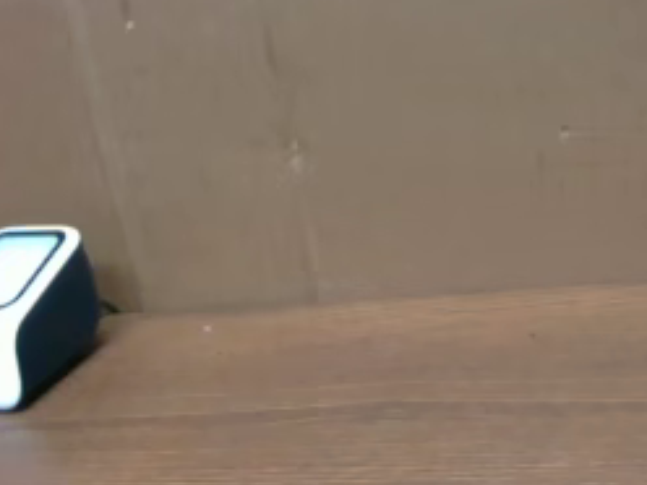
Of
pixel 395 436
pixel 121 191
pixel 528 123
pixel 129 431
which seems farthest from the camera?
pixel 121 191

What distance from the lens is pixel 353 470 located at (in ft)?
1.438

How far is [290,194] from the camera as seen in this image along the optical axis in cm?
63.8

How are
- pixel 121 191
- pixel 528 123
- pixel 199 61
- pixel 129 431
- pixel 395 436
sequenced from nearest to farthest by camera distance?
pixel 395 436 < pixel 129 431 < pixel 528 123 < pixel 199 61 < pixel 121 191

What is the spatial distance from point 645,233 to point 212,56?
1.081ft

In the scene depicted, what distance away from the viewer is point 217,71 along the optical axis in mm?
619

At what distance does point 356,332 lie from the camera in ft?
1.952

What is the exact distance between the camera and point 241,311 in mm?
666

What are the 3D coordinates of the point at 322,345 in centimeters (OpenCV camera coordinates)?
(0.0, 7.2, 58.6)

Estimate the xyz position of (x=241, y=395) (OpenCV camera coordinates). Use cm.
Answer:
(-5.1, 9.8, 53.9)

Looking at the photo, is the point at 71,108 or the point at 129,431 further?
the point at 71,108

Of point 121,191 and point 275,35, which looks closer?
point 275,35

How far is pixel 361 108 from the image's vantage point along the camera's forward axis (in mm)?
604

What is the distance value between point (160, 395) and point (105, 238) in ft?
0.583

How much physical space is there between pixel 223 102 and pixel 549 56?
231 millimetres

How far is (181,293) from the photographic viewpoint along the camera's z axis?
2.261 feet

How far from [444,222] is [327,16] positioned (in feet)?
0.539

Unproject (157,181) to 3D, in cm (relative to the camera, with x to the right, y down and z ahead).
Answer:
(-12.3, -4.5, 66.0)

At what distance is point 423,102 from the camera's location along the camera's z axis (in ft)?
1.944

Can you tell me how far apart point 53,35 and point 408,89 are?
25.9cm

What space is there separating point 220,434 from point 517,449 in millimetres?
175

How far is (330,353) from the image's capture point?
57.5cm

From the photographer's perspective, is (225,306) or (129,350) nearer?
(129,350)
